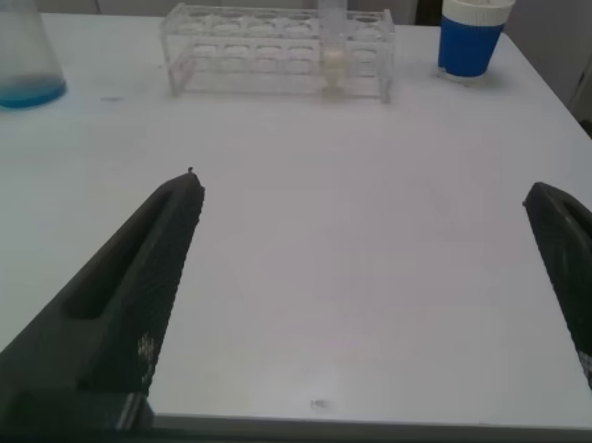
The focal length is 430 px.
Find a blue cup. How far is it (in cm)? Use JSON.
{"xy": [472, 17], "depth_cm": 45.2}
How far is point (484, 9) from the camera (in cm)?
44.5
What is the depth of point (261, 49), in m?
0.46
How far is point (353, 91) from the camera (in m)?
0.47
